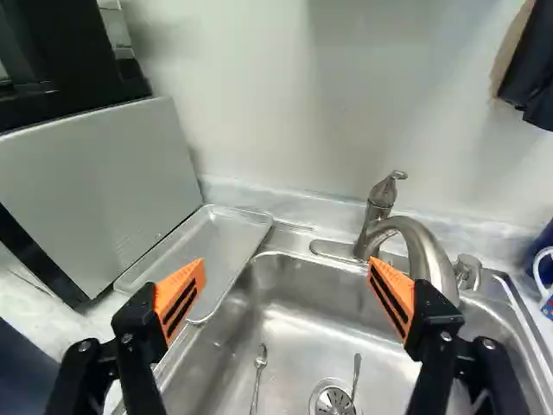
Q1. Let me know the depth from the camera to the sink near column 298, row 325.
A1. about 22.3 inches

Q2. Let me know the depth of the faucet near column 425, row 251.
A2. about 9.6 inches

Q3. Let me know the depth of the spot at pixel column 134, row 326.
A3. about 4.1 inches

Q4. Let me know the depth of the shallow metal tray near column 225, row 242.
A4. about 21.4 inches

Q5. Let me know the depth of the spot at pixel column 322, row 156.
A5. about 19.8 inches

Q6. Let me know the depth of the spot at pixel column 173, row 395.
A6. about 12.7 inches

